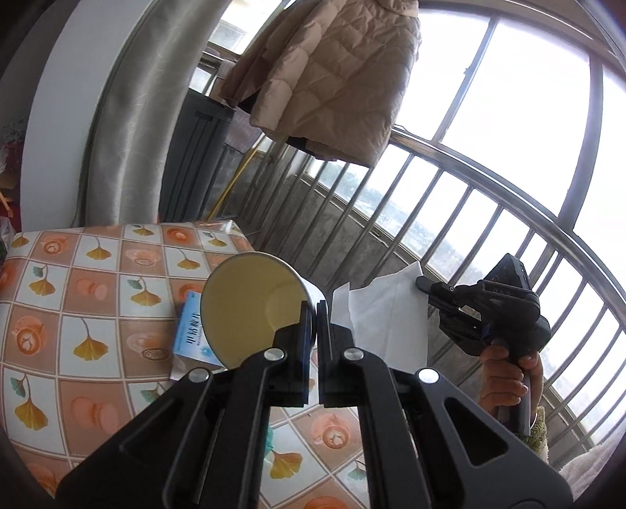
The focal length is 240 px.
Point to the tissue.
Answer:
(387, 325)

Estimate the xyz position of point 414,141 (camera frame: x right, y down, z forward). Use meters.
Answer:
(0.440, -0.477, 0.923)

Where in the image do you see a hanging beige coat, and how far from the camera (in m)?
(333, 78), 0.730 m

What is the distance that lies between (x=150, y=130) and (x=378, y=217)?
994 mm

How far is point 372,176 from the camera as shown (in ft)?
3.601

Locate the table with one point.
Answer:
(78, 297)

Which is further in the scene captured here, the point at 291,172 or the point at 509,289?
the point at 291,172

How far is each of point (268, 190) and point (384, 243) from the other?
929mm

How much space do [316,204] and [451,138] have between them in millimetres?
850

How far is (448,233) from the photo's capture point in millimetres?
829

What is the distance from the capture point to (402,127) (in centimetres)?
119.9

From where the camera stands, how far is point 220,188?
1554mm

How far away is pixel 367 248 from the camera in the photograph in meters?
1.211

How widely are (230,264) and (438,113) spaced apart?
4.581ft

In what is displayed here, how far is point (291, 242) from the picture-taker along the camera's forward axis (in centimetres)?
147.1

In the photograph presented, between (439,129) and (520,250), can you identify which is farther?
(439,129)

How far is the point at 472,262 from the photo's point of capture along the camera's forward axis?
75.4cm

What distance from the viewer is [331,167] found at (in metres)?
1.291

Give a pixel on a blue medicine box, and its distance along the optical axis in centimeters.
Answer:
(189,333), 28.0 centimeters

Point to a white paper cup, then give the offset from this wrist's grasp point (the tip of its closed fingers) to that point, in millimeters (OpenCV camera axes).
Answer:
(250,305), offset (-39, -1, 10)

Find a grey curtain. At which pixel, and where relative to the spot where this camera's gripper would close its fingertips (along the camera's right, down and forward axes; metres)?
(129,117), offset (-0.565, -0.439, 0.354)

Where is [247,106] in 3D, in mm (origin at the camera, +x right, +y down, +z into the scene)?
(-274, -580, 821)

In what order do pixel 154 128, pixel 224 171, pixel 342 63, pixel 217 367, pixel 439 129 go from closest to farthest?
pixel 217 367, pixel 154 128, pixel 342 63, pixel 439 129, pixel 224 171
